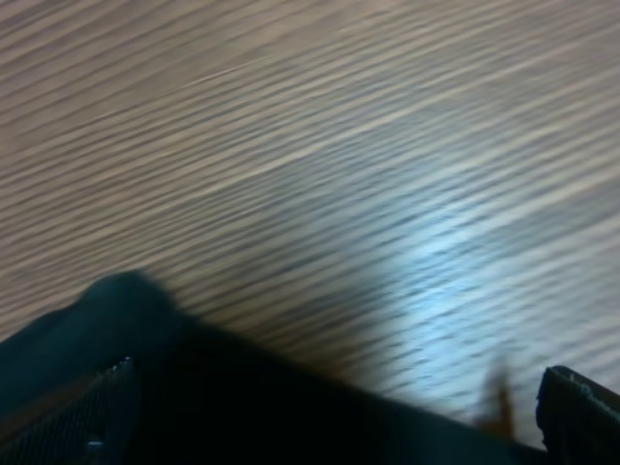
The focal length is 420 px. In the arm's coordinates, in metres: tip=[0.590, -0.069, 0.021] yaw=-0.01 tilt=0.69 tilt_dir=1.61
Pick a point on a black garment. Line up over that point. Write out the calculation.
Black garment: at (235, 408)
Going straight down, the gripper lands at: (341, 372)
Offset right in the picture ≈ -0.029 m
Offset up in the picture ≈ -0.009 m
Picture right, in the arm's axes = (cos(yaw), sin(yaw)) = (cos(-0.01), sin(-0.01)) = (1.000, -0.010)
Picture up, in the arm's axes = (-sin(yaw), cos(yaw)) = (0.010, 1.000)
Move = offset right · picture right + offset up · picture up = -0.029 · (1.000, -0.010) + (-0.009) · (0.010, 1.000) = (-0.029, -0.009) m
New position = tip + move = (0.590, -0.069) + (-0.029, -0.009) = (0.561, -0.078) m
Distance to move = √((-0.029)² + (-0.009)²) = 0.030 m
Already lined up (within 0.02 m)? 0.030 ≥ 0.02, so no
